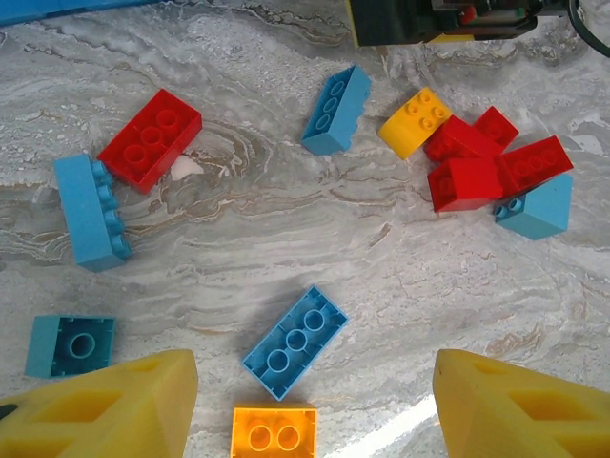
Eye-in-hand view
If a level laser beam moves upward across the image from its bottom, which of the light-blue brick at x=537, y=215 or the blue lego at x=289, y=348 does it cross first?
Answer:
the blue lego
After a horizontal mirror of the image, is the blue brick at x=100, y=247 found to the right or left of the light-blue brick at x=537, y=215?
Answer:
right
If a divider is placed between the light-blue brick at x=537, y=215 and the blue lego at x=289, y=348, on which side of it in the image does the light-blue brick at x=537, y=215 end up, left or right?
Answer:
right
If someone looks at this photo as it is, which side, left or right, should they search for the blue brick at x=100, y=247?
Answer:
left
